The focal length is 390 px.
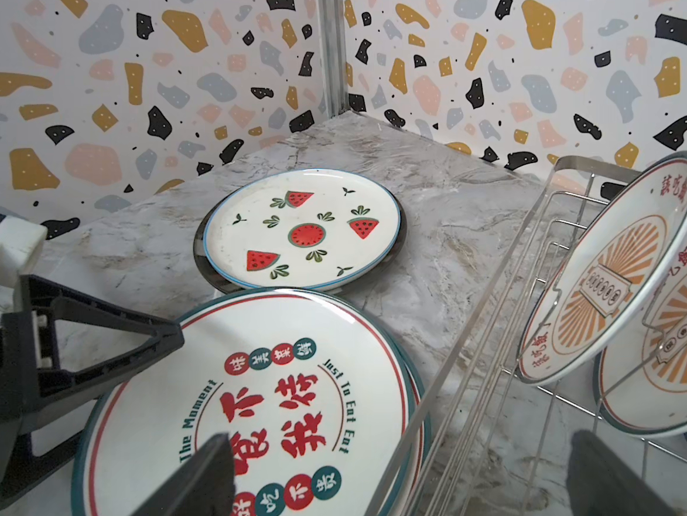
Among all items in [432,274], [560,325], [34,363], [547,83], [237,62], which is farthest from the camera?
[237,62]

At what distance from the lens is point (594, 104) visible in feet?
1.504

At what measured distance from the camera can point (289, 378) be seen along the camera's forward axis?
0.313 m

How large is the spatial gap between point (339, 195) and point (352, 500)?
31.9 cm

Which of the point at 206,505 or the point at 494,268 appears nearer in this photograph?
the point at 206,505

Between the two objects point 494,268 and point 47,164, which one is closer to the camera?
point 494,268

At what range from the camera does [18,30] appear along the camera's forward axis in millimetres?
464

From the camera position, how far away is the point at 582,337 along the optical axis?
24.2 cm

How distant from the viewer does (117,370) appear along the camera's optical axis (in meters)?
0.225

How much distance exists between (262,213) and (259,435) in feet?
0.815

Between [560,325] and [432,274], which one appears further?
[432,274]

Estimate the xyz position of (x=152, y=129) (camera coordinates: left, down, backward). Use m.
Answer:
(0.263, -0.172, -0.594)

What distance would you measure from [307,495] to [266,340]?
0.364 feet

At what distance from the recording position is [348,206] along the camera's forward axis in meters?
0.473

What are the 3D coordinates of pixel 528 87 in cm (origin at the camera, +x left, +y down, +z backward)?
(-26.3, -22.6, -50.9)

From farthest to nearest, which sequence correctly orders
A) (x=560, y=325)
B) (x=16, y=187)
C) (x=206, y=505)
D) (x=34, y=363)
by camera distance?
(x=16, y=187), (x=560, y=325), (x=34, y=363), (x=206, y=505)

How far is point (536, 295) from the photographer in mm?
376

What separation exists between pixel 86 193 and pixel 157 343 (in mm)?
417

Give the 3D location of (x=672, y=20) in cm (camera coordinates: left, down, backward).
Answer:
(-36.0, -24.2, -36.3)

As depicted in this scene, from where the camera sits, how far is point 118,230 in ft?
1.652

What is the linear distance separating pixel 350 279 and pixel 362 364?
85mm

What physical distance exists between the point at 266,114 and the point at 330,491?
592 millimetres

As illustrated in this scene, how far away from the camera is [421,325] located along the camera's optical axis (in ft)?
1.190
